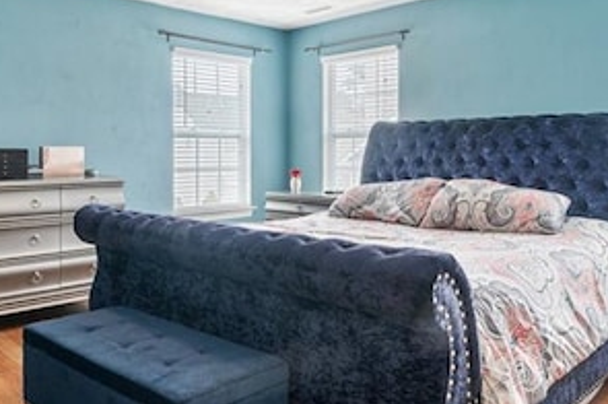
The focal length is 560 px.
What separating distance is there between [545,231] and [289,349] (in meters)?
1.90

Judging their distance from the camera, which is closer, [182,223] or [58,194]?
[182,223]

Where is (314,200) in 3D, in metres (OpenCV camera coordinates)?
(0.08, -0.03, 4.96)

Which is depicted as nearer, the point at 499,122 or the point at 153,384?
the point at 153,384

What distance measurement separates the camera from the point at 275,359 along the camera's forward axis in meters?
2.05

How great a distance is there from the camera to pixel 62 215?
159 inches

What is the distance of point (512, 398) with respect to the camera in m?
1.88

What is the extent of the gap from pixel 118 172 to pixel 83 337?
2925 millimetres

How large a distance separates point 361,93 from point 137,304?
3.55m

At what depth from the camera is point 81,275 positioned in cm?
419

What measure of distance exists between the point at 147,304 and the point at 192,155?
9.83ft

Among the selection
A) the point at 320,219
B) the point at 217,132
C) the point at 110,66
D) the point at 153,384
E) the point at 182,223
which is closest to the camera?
the point at 153,384

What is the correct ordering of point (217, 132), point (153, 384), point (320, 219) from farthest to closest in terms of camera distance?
point (217, 132)
point (320, 219)
point (153, 384)

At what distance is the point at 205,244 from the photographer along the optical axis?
2290 mm

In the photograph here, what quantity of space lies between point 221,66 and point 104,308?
339cm

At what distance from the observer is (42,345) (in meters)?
2.27

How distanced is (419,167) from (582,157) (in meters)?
1.20

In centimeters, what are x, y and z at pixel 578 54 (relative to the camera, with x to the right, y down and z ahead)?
(201, -110, 413)

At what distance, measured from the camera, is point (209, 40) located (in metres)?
5.42

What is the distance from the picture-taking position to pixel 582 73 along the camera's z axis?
412 centimetres

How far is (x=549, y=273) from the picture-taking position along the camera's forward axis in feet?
8.10

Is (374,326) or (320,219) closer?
(374,326)

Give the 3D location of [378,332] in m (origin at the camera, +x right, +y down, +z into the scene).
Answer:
(0.24, 0.42, 1.87)
